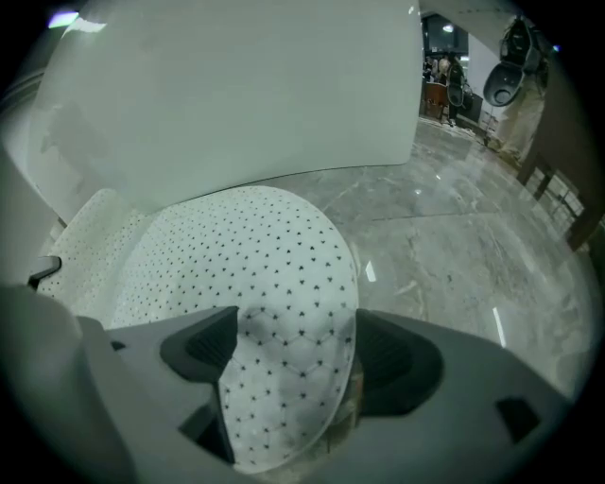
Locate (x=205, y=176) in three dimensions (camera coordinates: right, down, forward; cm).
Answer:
(-16.7, -12.3, 22.9)

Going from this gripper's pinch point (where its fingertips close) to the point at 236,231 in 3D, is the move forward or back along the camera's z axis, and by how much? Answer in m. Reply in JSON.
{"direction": "forward", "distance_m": 0.026}

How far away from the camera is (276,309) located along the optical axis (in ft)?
0.32

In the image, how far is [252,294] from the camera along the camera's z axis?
0.340ft

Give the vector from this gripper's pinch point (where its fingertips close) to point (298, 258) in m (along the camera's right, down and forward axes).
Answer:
(0.010, -0.040, 0.006)

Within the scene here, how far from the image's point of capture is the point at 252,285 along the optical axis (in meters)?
0.11

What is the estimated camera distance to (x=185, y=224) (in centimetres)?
14.9

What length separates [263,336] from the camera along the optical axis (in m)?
0.09

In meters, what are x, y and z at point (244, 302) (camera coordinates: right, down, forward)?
(-0.039, 0.046, 0.101)

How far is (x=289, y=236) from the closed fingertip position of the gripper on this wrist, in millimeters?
60

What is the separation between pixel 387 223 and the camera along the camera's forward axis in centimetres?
14.8

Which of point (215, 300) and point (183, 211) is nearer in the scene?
point (215, 300)

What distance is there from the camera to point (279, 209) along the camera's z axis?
0.580 ft

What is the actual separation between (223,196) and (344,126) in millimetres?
232

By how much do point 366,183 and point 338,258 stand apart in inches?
5.87

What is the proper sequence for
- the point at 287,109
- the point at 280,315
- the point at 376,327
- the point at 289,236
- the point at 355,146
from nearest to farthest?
the point at 376,327 < the point at 280,315 < the point at 289,236 < the point at 287,109 < the point at 355,146

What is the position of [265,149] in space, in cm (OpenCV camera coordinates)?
(-4.8, -15.0, 20.7)

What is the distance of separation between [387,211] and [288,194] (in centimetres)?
13.2

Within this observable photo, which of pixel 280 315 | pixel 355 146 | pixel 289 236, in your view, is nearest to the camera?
pixel 280 315

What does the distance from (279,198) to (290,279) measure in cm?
12.3

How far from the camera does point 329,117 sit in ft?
0.57

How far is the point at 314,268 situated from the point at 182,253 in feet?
0.44

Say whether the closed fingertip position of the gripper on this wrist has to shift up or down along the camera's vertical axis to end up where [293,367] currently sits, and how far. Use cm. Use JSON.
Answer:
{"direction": "down", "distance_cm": 3.6}

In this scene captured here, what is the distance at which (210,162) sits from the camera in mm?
209

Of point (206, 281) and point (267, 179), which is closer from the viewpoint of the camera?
point (206, 281)

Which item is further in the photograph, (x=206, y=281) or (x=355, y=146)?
(x=355, y=146)

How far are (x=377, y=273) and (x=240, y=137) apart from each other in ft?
0.85
